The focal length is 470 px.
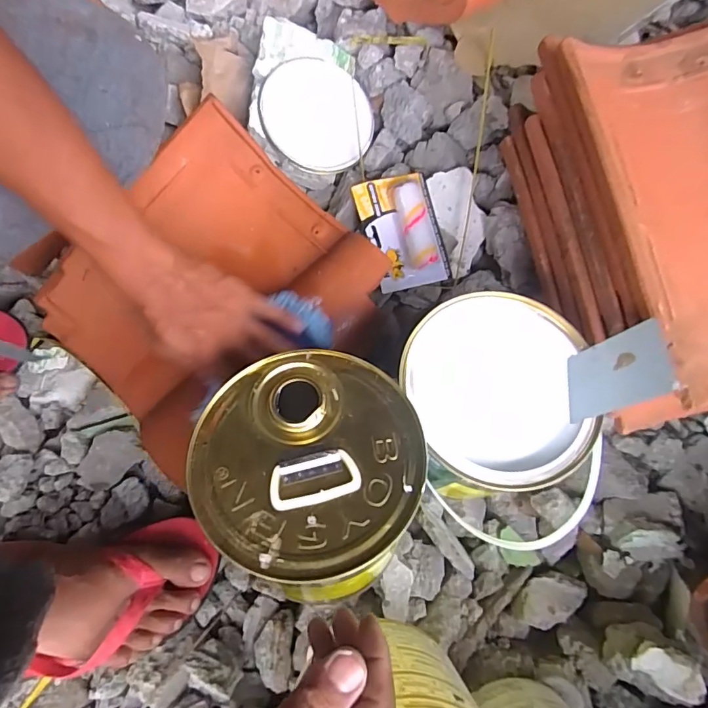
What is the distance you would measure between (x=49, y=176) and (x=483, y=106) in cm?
51.5

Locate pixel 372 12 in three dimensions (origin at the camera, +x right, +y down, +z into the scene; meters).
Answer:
(0.025, -0.459, 0.626)

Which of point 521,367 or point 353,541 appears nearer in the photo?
point 353,541

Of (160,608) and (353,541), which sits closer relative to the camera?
(353,541)

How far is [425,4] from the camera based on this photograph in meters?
0.514

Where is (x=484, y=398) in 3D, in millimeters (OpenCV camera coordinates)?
(111, 38, 395)

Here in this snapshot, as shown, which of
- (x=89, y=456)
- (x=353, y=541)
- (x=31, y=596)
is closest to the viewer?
(x=353, y=541)

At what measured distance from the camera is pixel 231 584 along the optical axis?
49.5 centimetres

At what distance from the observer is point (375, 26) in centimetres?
62.6

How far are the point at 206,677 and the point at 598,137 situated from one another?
23.11 inches

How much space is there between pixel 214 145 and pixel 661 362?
48.1cm

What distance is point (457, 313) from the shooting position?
401 millimetres

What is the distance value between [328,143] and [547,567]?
23.85 inches

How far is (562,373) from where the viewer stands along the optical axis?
394 mm

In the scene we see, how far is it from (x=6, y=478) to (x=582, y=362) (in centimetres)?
59.3

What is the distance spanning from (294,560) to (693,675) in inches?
18.53

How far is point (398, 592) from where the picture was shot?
47.9 centimetres

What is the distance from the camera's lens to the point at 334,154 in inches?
24.27

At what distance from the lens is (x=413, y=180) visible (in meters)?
0.584

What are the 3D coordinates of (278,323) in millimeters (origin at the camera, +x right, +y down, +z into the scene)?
(-74, -30, 454)

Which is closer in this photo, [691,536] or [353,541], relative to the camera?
[353,541]

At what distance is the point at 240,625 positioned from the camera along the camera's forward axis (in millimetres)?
489

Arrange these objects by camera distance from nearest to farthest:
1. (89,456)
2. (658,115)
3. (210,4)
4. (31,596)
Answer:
(31,596), (658,115), (89,456), (210,4)
